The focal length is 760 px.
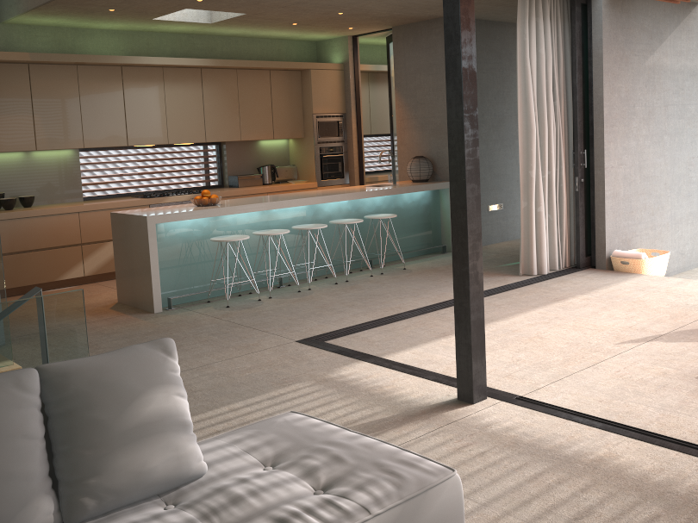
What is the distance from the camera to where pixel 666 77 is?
858 cm

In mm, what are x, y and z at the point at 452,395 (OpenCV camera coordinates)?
(610, 785, 4493)

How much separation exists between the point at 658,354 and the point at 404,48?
603 centimetres

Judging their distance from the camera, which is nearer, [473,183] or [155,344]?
[155,344]

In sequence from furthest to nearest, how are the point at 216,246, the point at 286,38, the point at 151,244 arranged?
the point at 286,38 → the point at 216,246 → the point at 151,244

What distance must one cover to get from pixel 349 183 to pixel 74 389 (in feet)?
28.9

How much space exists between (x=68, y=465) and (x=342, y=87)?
29.6 ft

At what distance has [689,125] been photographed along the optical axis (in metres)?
9.04

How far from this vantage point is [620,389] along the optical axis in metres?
4.49

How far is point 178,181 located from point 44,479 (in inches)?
319

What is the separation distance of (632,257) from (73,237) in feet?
19.9

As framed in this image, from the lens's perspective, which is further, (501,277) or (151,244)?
(501,277)

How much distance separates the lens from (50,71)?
8.49 meters

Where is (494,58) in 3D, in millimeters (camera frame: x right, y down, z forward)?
(1917, -2686, 9853)

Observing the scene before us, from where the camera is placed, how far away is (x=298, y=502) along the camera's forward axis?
2.46 m

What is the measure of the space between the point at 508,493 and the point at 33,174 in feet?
24.1

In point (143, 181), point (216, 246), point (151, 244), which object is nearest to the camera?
point (151, 244)

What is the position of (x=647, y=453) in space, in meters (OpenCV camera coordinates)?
(1.40, 0.90, 3.57)

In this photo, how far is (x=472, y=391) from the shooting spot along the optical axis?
4324 millimetres

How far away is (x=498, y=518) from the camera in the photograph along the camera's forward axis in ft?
10.1

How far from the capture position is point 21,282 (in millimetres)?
8328

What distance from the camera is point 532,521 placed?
3.04m

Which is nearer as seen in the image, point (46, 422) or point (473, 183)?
point (46, 422)
